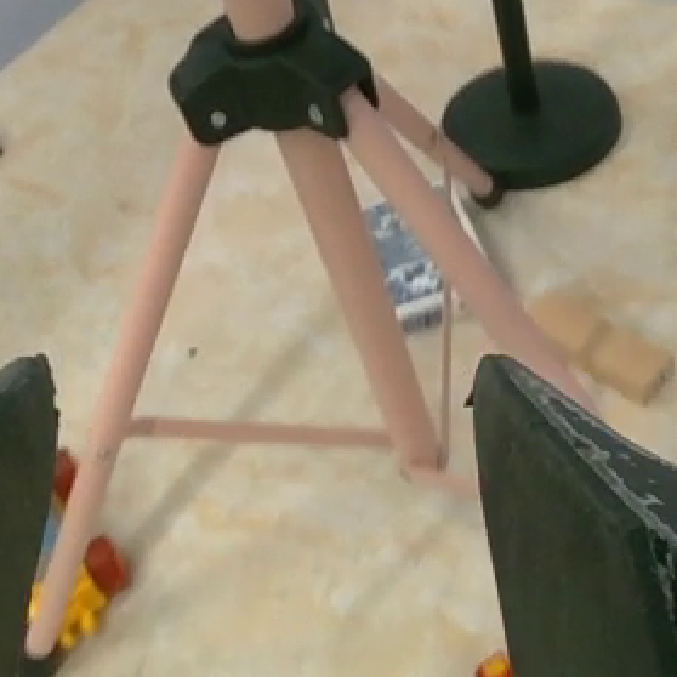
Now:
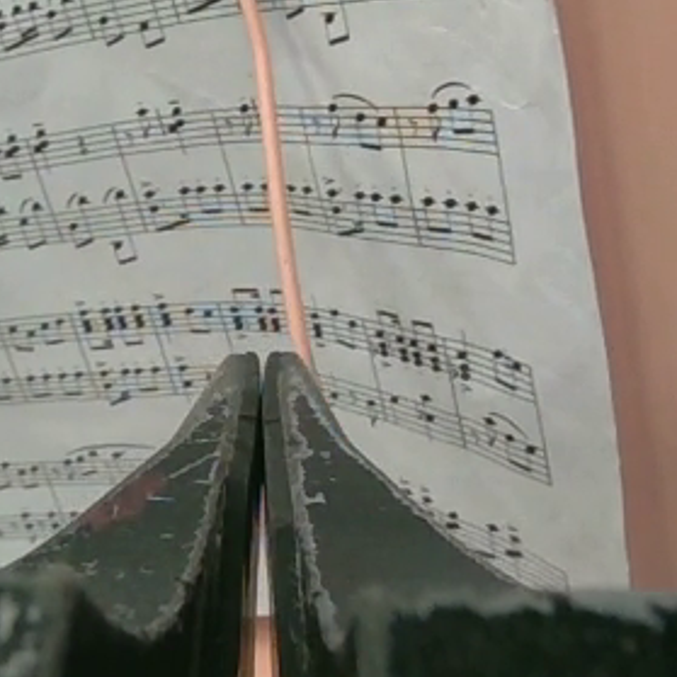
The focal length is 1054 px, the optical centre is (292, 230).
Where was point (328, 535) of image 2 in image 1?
on the gripper
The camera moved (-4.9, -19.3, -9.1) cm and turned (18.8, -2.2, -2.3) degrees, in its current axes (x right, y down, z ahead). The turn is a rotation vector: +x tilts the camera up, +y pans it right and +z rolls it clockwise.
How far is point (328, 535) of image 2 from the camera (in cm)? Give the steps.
In image 1: it moves with the camera, so can't triangulate
Estimated depth ~ 8.4 cm
